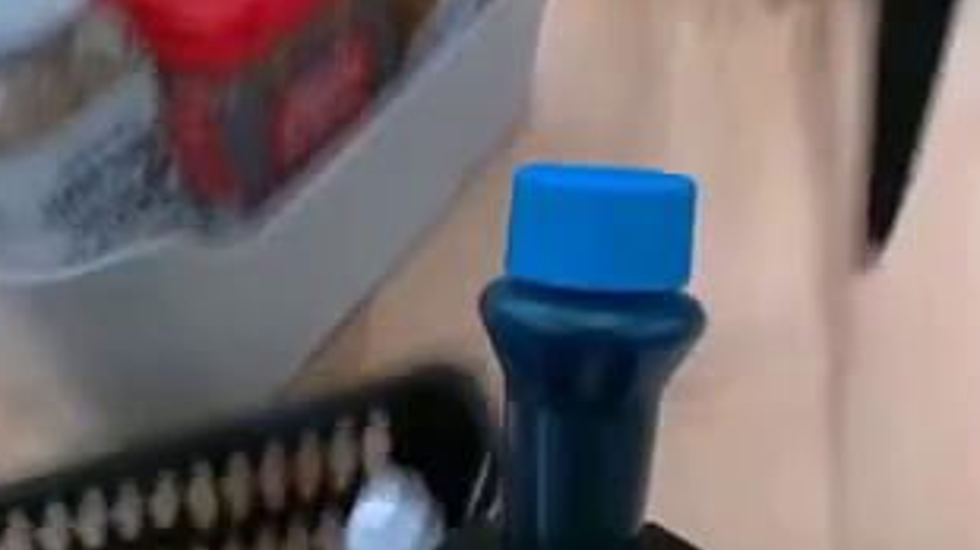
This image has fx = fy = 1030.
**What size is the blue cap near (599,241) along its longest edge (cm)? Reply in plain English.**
At its longest, the blue cap near (599,241) measures roughly 1.5 cm.

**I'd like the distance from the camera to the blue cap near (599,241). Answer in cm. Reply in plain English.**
From the lens, the blue cap near (599,241) is about 8.2 cm away.

